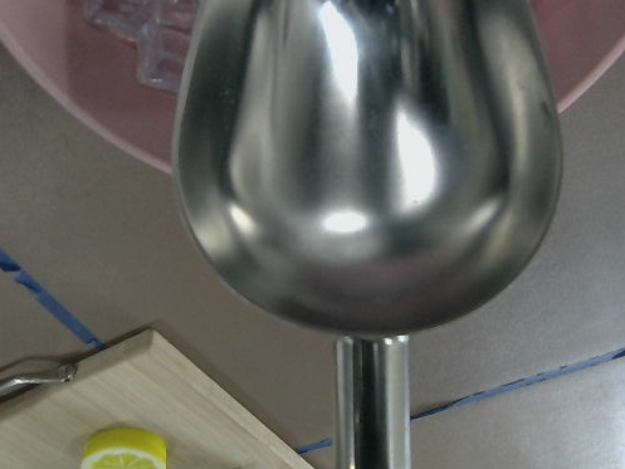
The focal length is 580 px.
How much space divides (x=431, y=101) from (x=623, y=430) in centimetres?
53.1

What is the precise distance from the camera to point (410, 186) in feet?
0.315

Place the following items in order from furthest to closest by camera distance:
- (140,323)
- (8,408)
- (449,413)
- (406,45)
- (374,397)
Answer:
(449,413) > (8,408) > (140,323) > (374,397) > (406,45)

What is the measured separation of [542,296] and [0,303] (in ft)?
1.137

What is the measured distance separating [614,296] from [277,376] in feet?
0.795

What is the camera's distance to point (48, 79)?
6.56 inches

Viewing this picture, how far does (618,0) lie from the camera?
0.578 ft

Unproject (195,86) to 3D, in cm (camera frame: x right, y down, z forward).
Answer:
(-2.2, -2.7, 10.7)

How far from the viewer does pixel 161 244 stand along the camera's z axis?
1.104 ft

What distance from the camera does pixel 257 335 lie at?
1.300 ft

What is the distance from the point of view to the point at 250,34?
0.098m

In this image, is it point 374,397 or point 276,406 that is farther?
point 276,406

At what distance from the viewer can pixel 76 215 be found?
1.045 ft

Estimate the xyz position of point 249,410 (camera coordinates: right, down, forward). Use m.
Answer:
(-0.048, 0.135, 0.453)

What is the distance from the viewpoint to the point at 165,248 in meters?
0.339

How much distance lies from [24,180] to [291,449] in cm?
30.6

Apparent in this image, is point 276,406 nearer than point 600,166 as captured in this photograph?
No

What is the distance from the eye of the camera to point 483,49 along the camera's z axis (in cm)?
9.8

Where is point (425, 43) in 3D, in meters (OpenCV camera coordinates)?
(0.019, -0.032, 0.095)

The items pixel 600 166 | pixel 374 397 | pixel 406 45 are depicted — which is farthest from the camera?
pixel 600 166

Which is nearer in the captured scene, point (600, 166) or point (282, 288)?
point (282, 288)
